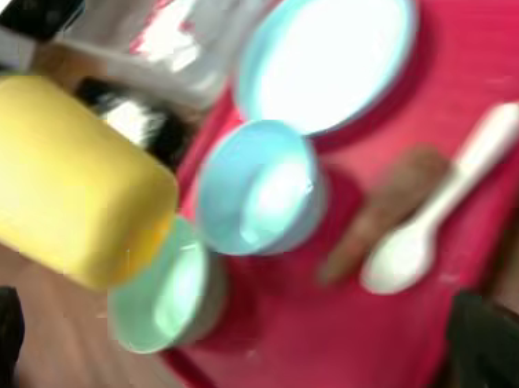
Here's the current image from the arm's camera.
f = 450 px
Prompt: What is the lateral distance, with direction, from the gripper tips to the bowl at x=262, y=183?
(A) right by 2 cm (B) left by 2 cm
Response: (A)

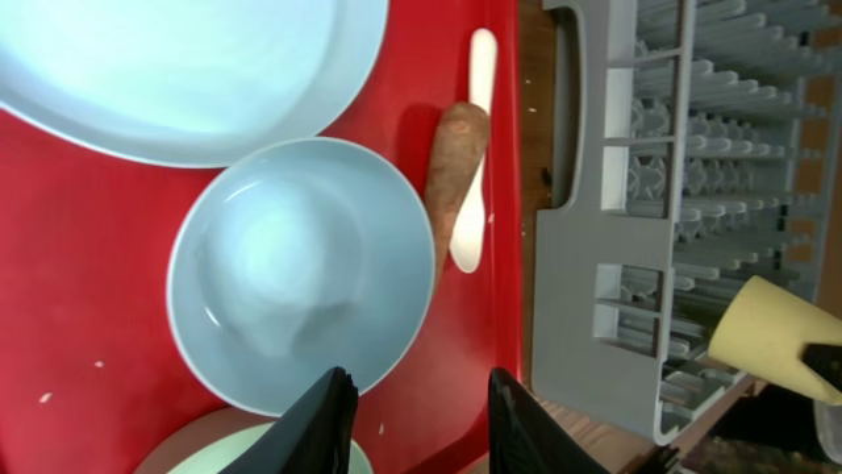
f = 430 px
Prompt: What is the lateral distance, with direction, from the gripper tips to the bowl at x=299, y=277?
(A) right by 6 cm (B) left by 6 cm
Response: (B)

